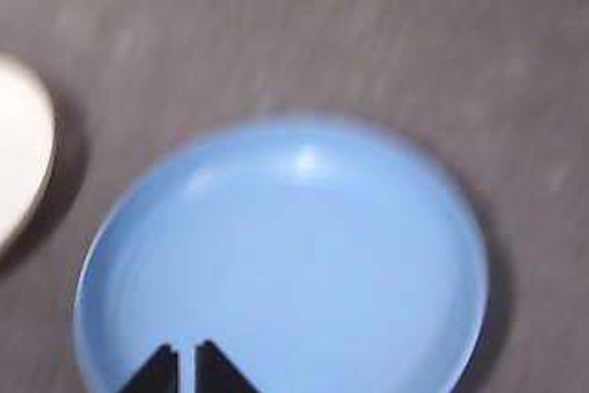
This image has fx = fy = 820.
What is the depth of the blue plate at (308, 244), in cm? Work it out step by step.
Physical span ≈ 19.8 cm
Opposite edges: (77, 294), (485, 294)
Apparent span = 485 - 77 = 408 px
Depth = focal length × physical span / apparent span = 820 × 19.8 / 408 = 39.8 cm
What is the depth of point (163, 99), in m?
0.527
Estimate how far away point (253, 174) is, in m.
0.462
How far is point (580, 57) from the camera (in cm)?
45.3
